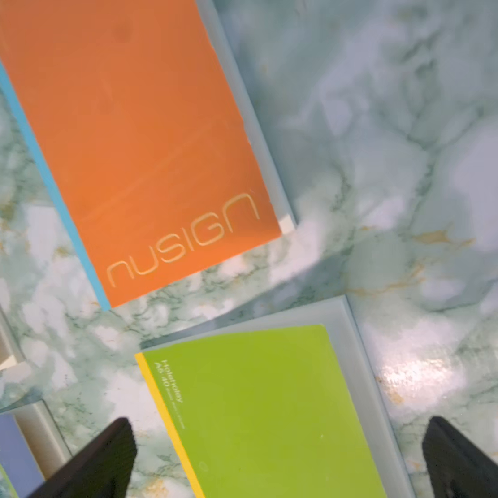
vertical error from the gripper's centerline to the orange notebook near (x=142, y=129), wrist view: up: 7.7 centimeters
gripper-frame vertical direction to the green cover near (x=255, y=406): down
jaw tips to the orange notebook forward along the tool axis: 9.9 centimeters
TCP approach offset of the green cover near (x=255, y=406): 5.4 centimeters
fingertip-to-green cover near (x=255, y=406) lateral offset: left: 0.7 centimeters
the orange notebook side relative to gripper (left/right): left
